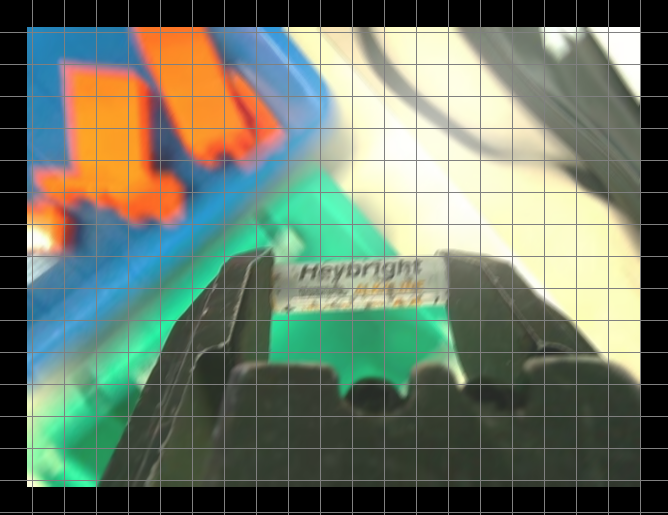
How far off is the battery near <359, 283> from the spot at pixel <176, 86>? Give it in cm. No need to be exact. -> Roughly 14 cm
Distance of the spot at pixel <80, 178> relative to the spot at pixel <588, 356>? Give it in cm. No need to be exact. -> Roughly 20 cm
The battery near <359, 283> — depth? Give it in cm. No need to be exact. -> Roughly 10 cm
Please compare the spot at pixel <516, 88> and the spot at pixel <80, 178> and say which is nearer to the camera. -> The spot at pixel <80, 178>
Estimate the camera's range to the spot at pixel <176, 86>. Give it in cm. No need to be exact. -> Roughly 17 cm
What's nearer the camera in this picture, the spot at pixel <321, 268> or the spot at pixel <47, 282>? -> The spot at pixel <321, 268>
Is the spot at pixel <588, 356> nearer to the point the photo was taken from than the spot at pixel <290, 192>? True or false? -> True
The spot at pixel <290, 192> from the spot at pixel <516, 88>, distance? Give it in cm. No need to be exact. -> Roughly 19 cm
